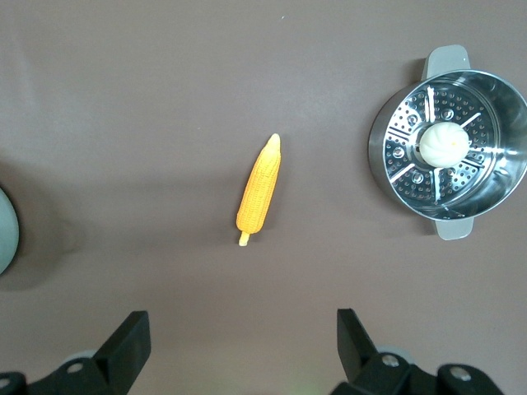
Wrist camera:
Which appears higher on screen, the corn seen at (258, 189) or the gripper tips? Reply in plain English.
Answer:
The corn seen at (258, 189) is higher in the camera image.
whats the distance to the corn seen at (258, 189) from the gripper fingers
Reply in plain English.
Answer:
Around 15.6in, I'd say.
